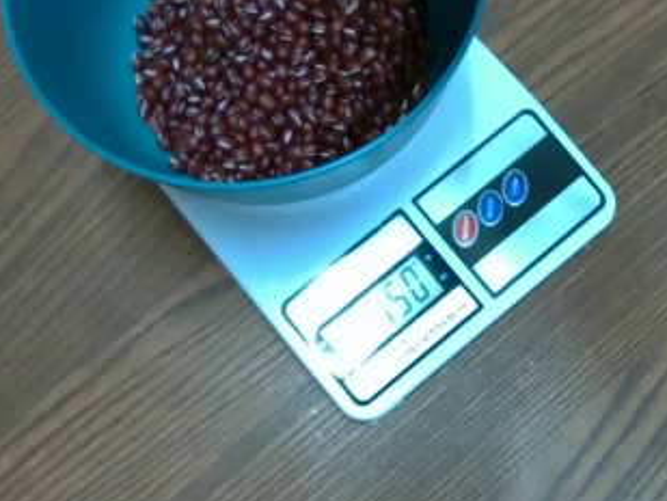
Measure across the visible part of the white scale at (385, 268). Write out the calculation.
Real size ≈ 15.3 cm
Edge pixels: (261, 313), (528, 90)
Size in pixels = sqrt((528 - 261)^2 + (313 - 90)^2) = 348 px
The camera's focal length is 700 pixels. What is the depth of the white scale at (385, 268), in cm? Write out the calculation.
Depth = focal length * real size / size in pixels = 700 * 15.3 / 348 = 30.8 cm
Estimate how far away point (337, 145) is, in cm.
27.5
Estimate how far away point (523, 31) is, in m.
0.341
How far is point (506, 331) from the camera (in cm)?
31.2
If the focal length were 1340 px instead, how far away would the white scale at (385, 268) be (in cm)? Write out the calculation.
Depth = focal length * real size / size in pixels = 1340 * 15.3 / 348 = 58.9 cm
